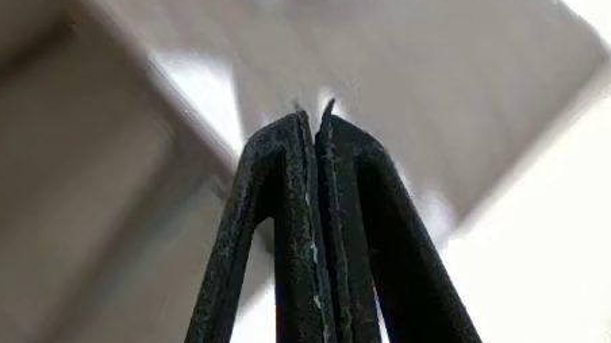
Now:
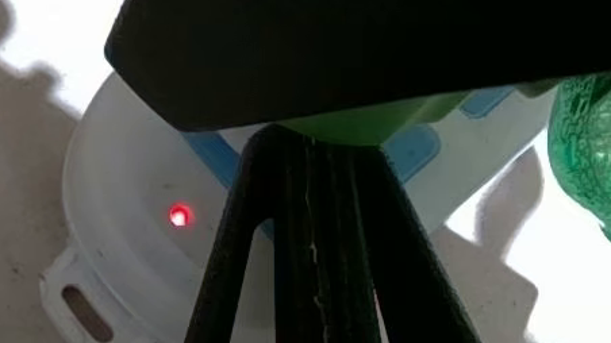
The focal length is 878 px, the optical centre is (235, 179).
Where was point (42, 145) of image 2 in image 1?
out of view
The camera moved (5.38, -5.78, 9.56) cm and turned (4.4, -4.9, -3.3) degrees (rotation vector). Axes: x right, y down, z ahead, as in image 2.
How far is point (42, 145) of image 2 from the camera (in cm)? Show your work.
Match in image 1: out of view, so can't triangulate
Estimated depth ≈ 15.8 cm
